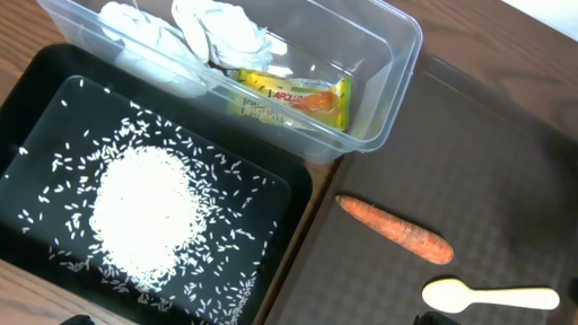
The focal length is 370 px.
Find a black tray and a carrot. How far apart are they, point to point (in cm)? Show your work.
Black tray: pixel (73, 94), depth ≈ 35.2 cm
Carrot: pixel (404, 233), depth ≈ 37.7 cm
Gap across the image ≈ 35.6 cm
Depth gap = 37.7 - 35.2 = 2.5 cm
Straight-line distance = √(gap across the image² + depth gap²) = √(35.6² + 2.5²) = 35.7 cm
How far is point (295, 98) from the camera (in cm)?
37.2
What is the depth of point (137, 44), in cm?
28.0
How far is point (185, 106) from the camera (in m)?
0.352
